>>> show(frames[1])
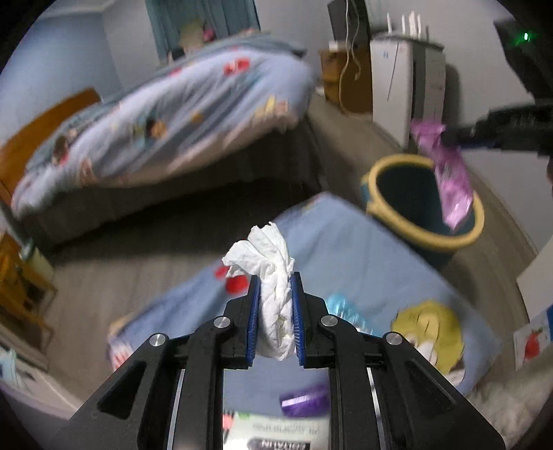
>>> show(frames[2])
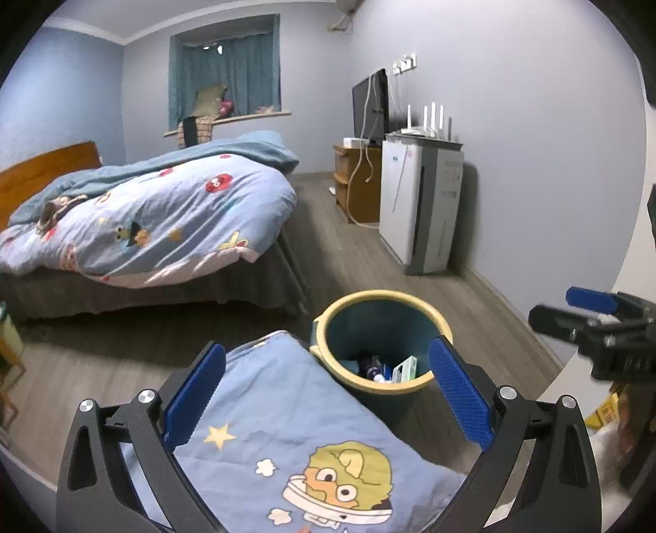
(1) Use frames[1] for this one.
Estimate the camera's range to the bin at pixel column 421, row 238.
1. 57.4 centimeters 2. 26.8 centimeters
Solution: 2
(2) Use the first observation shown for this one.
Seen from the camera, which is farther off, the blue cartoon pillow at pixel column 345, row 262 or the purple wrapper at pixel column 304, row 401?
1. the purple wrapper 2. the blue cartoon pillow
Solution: 2
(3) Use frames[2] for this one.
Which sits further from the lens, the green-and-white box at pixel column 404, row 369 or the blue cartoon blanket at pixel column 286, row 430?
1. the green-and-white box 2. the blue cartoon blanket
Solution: 1
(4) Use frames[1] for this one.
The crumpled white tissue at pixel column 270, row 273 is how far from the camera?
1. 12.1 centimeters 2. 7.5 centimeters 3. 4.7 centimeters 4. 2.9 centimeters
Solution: 1
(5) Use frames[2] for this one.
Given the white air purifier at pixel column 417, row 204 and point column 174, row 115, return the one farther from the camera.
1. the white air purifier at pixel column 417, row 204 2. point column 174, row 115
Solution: 2
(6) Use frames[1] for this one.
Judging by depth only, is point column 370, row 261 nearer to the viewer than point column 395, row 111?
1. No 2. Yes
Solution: 2
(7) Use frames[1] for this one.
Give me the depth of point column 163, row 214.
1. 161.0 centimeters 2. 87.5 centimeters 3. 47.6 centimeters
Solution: 2
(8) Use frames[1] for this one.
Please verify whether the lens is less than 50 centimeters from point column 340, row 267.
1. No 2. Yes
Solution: 2
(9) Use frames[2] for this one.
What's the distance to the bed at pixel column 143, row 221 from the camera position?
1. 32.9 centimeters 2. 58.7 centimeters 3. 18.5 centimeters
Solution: 2
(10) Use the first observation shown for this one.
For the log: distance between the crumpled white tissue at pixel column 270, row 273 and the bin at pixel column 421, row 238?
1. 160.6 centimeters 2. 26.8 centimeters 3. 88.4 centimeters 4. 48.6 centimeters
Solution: 2
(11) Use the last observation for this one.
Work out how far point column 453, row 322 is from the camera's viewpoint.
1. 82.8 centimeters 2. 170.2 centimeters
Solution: 1
